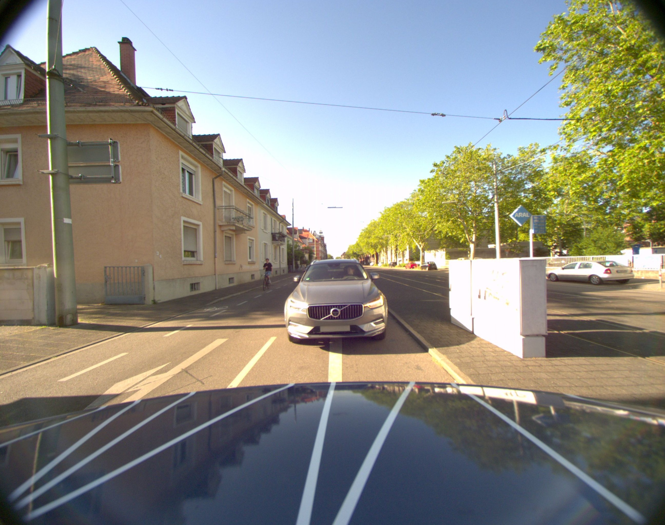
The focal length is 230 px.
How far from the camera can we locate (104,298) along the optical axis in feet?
29.1

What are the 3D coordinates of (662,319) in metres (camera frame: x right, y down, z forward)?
(7.95, 1.30, 5.65)

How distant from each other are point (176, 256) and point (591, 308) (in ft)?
50.4

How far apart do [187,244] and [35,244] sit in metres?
5.14

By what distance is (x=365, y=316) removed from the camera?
3.87 meters

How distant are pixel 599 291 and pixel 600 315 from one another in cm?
781

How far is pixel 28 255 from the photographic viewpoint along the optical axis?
9.26 meters

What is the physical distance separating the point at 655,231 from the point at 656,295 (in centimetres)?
4280

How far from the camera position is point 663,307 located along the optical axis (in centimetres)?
688

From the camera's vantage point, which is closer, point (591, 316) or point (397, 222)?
point (591, 316)

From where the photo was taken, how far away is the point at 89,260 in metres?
9.23

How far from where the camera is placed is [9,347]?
4811 mm

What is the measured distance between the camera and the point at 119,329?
20.9ft

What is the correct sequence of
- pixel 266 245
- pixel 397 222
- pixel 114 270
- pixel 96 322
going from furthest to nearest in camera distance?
pixel 397 222
pixel 266 245
pixel 114 270
pixel 96 322

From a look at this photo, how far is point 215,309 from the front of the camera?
9.29 metres

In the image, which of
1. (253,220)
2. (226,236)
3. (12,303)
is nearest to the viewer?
(12,303)

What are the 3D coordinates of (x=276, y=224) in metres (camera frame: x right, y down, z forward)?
(-7.14, -5.07, 29.06)

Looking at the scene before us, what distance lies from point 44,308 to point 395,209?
4768cm

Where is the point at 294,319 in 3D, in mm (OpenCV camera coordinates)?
(-704, 973, 4184)

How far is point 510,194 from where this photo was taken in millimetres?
25403

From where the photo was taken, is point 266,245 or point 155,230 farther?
point 266,245

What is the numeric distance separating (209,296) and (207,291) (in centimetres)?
142

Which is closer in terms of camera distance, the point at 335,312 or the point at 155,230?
the point at 335,312
